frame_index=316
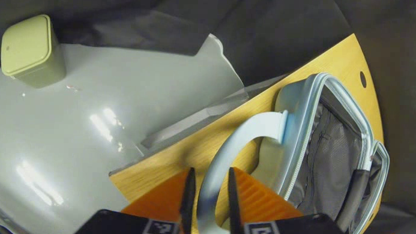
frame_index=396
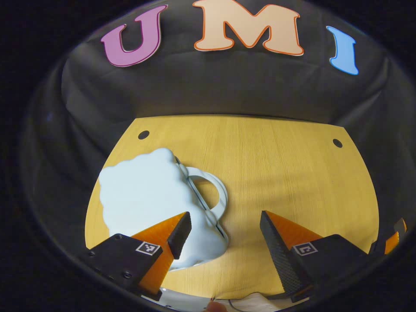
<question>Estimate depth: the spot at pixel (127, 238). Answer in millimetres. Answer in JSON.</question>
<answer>{"result_mm": 67}</answer>
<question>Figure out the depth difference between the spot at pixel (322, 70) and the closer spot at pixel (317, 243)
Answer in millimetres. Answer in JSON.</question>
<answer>{"result_mm": 164}</answer>
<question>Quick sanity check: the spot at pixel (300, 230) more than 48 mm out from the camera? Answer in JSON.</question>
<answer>{"result": true}</answer>
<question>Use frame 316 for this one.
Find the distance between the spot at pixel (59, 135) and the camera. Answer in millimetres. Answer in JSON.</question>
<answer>{"result_mm": 831}</answer>
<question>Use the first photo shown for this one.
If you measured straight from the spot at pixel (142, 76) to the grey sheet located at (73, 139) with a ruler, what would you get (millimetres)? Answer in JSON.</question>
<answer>{"result_mm": 588}</answer>
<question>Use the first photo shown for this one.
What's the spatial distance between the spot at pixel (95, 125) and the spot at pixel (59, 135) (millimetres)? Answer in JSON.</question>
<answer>{"result_mm": 239}</answer>
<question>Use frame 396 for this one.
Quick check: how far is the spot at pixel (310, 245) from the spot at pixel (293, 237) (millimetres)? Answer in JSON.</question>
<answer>{"result_mm": 19}</answer>
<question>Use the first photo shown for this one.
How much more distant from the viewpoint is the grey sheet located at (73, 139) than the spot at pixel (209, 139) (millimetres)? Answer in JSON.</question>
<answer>{"result_mm": 655}</answer>
